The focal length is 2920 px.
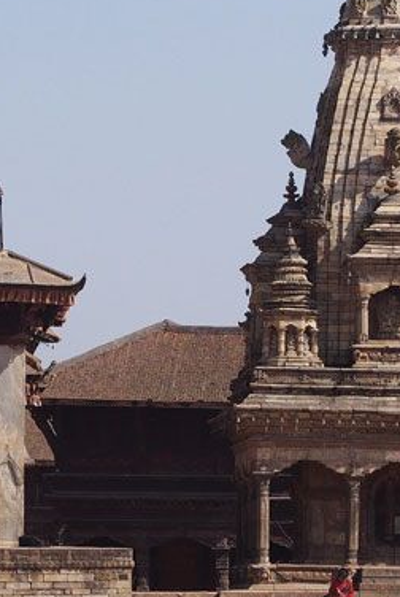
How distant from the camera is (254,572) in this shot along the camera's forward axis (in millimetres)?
51981

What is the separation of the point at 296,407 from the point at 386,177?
524 centimetres

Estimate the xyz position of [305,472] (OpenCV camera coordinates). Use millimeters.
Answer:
(1951, 3213, 53972)

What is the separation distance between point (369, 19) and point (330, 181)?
3.35 metres

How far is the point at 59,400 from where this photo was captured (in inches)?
2418

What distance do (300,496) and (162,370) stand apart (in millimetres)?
9569

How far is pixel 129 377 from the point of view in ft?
206

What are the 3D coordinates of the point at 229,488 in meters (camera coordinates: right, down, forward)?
(0.62, 4.02, 61.82)

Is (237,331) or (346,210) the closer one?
(346,210)

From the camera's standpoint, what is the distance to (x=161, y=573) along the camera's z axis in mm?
62868

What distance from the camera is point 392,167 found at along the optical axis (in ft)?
180

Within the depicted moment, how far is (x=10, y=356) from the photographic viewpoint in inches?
1833

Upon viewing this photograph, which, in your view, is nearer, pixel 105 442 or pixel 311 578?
pixel 311 578

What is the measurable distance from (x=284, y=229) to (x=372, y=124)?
270 centimetres

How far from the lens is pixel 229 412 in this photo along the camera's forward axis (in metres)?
54.5

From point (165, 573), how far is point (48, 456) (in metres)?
3.82

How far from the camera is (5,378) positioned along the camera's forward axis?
4611 cm

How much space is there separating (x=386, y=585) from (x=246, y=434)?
5.82 meters

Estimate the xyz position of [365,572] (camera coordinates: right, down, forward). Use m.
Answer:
(2.87, 4.73, 50.47)

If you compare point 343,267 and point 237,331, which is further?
point 237,331

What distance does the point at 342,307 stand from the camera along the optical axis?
54.7 meters
